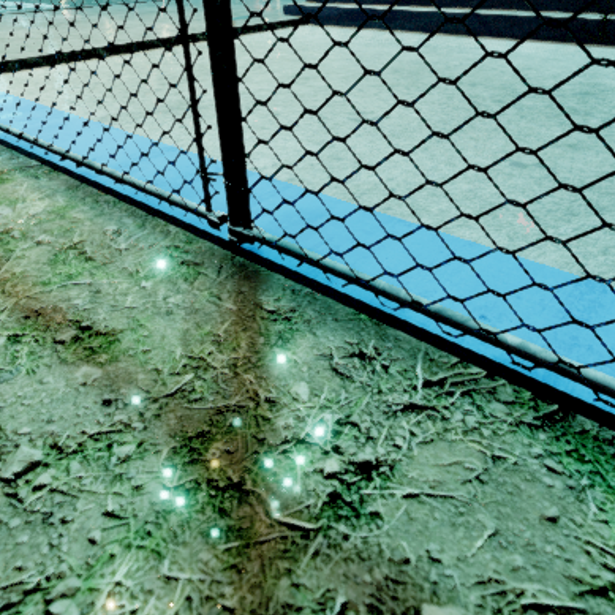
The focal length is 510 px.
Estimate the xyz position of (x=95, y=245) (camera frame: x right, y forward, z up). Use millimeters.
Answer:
(-762, 1814, 231)

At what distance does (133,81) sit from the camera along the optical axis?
391 cm

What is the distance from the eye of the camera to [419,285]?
147 centimetres

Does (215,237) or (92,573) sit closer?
(92,573)

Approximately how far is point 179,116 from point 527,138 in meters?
2.02

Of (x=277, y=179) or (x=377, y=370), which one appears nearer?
(x=377, y=370)

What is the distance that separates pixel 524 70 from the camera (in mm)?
3866

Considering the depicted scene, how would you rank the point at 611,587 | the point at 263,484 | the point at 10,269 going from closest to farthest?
the point at 611,587
the point at 263,484
the point at 10,269

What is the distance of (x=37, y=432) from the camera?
1146 mm

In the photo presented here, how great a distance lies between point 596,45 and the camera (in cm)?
476

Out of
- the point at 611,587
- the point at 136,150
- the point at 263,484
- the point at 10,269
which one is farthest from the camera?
the point at 136,150

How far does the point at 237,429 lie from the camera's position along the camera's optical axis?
3.72ft

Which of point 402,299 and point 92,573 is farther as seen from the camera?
point 402,299

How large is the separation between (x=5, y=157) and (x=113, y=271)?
151cm

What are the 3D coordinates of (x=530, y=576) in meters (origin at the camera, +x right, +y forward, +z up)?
(0.36, 0.88, -0.43)

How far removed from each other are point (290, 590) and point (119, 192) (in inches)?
67.9

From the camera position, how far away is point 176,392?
1226 mm

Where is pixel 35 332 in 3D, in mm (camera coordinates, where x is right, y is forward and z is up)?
(-752, 1425, -61)

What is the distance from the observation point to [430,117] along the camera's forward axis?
2852 millimetres

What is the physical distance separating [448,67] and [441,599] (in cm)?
417

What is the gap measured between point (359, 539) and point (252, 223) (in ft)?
3.50

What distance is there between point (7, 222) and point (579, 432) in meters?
2.07

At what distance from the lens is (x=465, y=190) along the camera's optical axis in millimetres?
2003
